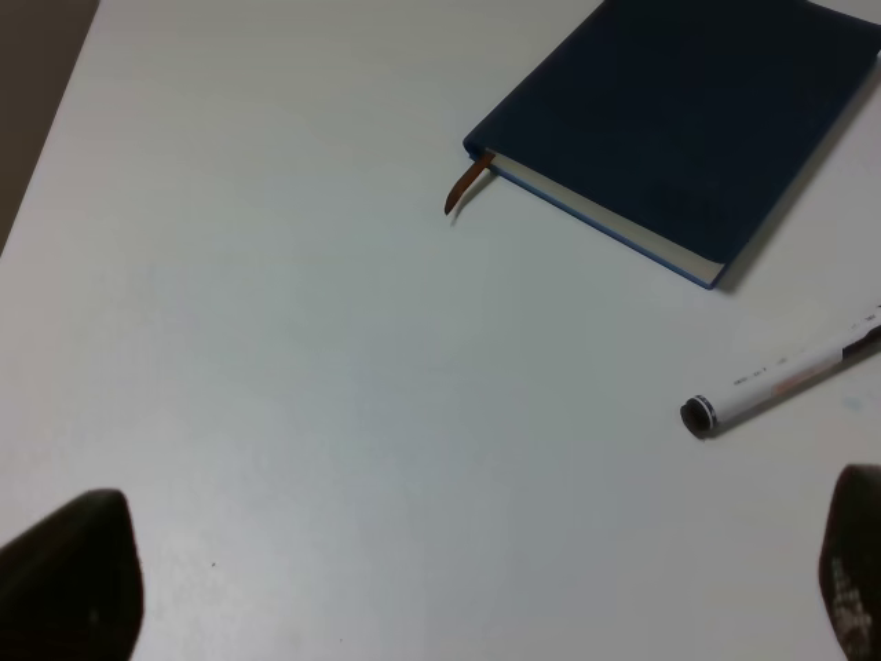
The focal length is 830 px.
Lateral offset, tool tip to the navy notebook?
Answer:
Right by 11.7cm
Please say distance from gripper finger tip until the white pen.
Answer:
Approx. 25.9cm
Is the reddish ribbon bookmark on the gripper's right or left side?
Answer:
Right
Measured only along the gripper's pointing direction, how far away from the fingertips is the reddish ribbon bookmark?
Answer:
Approx. 33.8cm
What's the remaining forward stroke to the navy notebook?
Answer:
Approx. 35.2cm
